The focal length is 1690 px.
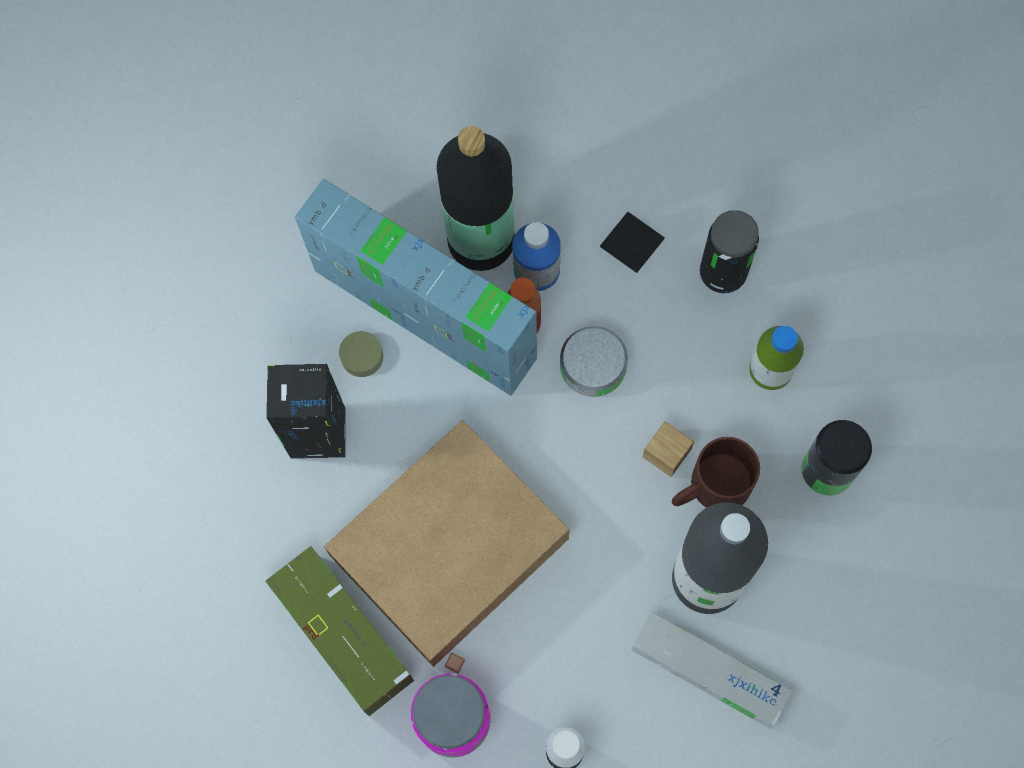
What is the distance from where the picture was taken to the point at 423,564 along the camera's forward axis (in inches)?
79.07

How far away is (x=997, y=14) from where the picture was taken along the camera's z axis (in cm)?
227.0

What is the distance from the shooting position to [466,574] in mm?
2004

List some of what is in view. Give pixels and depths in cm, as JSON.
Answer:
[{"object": "jar", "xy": [729, 251], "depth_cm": 202.9}, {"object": "tile", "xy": [632, 242], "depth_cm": 218.1}]

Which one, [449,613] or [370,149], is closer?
[449,613]

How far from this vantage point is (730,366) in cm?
213.7

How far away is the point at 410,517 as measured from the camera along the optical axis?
2.025 meters

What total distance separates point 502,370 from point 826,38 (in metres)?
0.662

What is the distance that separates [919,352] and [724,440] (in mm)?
300

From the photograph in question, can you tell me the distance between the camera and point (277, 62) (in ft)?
7.443

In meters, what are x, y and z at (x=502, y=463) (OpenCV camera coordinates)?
(-0.012, 0.096, 2.042)

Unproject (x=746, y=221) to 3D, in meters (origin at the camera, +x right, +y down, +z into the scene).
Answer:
(0.284, -0.197, 2.039)

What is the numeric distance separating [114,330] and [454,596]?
0.572 m

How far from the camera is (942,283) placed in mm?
2163

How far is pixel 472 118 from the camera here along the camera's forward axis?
2240mm

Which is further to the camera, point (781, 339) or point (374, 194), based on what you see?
point (374, 194)

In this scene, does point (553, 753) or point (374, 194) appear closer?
point (553, 753)

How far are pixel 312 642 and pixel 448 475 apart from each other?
0.840 ft
